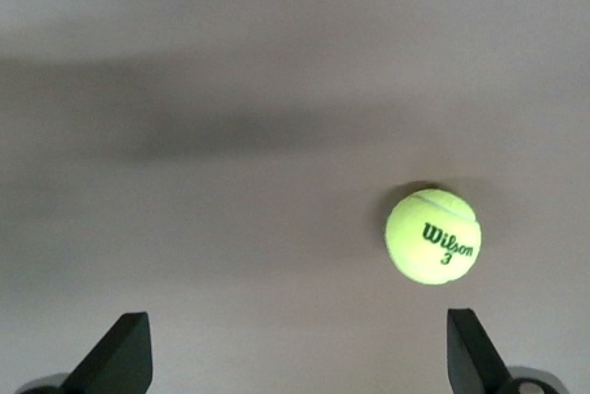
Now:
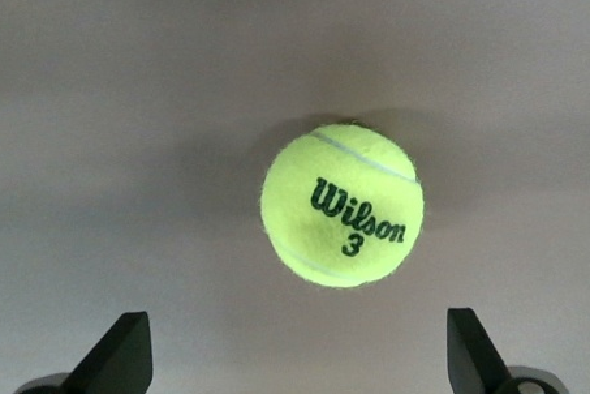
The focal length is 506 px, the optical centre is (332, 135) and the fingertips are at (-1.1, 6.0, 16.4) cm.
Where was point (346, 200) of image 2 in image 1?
[442, 234]
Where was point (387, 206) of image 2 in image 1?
[463, 237]
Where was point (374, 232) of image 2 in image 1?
[457, 251]
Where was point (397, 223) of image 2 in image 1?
[469, 246]
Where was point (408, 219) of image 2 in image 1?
[474, 243]
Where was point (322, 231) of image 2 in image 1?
[428, 252]
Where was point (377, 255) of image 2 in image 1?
[458, 264]
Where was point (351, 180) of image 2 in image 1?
[443, 223]
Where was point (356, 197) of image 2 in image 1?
[447, 232]
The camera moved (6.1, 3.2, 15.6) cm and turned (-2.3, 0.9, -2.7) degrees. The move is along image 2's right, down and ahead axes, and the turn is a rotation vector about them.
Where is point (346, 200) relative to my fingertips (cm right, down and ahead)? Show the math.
In image 1: (442, 234)
Lens distortion: small
With the camera's turn undone = (442, 234) rotated by (2.3, -0.9, 2.7) degrees = (429, 218)
Shift in x = 429 - 346 = 83 px
Pixels from centre = 429 - 332 = 97 px
Depth = (focal length × move right - pixels from centre × move ahead) / shift = (506 × 6.1 - 97 × 15.6) / 83 = (3086.6 - 1513.2) / 83 = 1573.4 / 83 = 19.0 cm
Right of the camera = (x - centre x) × depth / focal length = (346 - 332) × 19.0 / 506 = 0.5 cm
Down from the camera = (y - centre y) × depth / focal length = (200 - 135) × 19.0 / 506 = 2.4 cm
Offset = (right, down, depth) - fingertips = (0.5, 2.4, 19.0) - (-1.1, 6.0, 16.4) = (1.6, -3.6, 2.6) cm
Is that point where the fingertips would close? no
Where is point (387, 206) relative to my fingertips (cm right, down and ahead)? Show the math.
In image 1: (463, 237)
Lens distortion: small
With the camera's turn undone = (463, 237) rotated by (2.3, -0.9, 2.7) degrees = (449, 221)
Shift in x = 449 - 387 = 62 px
Pixels from centre = 449 - 332 = 117 px
Depth = (focal length × move right - pixels from centre × move ahead) / shift = (506 × 6.1 - 117 × 15.6) / 62 = (3086.6 - 1825.2) / 62 = 1261.4 / 62 = 20.3 cm
Right of the camera = (x - centre x) × depth / focal length = (387 - 332) × 20.3 / 506 = 2.2 cm
Down from the camera = (y - centre y) × depth / focal length = (206 - 135) × 20.3 / 506 = 2.8 cm
Offset = (right, down, depth) - fingertips = (2.2, 2.8, 20.3) - (-1.1, 6.0, 16.4) = (3.3, -3.2, 3.9) cm
Is that point where the fingertips would close? no
